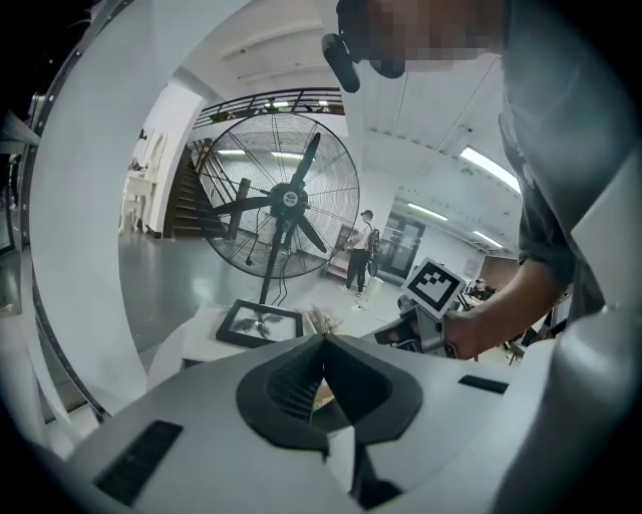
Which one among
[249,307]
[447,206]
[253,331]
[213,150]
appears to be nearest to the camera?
[253,331]

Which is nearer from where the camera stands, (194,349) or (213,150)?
(194,349)

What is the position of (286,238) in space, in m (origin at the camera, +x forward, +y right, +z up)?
(0.735, -0.170, 0.095)

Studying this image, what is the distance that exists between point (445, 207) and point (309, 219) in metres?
4.522

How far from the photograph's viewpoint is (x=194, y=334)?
0.188 meters

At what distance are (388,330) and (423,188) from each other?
4.143 metres

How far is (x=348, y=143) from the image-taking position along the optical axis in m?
2.337

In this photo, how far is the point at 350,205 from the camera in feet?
2.527

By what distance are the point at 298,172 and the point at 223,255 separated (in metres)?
0.491

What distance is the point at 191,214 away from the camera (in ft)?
7.519

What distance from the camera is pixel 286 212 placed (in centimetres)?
66.1

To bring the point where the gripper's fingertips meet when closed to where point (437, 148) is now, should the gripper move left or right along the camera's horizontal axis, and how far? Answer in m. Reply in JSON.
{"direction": "right", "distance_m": 1.865}

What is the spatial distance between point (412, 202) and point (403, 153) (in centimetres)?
178.6

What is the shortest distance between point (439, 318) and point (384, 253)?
4.643 meters

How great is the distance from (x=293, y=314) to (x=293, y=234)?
0.480m

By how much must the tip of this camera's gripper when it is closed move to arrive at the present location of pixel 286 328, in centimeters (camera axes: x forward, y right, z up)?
(17.2, -7.6, -8.9)

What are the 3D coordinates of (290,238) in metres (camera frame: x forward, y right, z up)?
(0.743, -0.151, 0.096)

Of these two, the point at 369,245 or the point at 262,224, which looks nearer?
the point at 262,224

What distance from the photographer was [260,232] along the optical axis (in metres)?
0.677

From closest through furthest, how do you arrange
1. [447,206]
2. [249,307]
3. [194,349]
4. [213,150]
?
[194,349], [249,307], [213,150], [447,206]

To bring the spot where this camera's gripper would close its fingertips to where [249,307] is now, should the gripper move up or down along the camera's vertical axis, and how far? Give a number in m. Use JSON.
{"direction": "down", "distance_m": 0.054}

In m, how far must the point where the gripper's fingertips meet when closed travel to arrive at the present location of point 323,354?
0.021

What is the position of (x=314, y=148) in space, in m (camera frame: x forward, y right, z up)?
(0.592, -0.028, 0.491)

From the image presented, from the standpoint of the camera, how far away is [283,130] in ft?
1.686

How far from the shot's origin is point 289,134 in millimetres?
530

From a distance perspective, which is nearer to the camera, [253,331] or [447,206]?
[253,331]

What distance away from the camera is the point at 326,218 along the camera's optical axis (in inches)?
29.36
